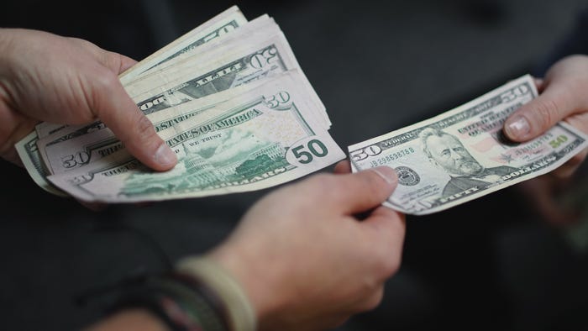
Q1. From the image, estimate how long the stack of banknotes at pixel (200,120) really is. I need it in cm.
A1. 17.0

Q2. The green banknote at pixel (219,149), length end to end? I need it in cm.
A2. 14.9

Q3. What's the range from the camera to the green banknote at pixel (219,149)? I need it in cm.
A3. 36.0

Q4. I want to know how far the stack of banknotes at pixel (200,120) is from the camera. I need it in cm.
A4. 36.7

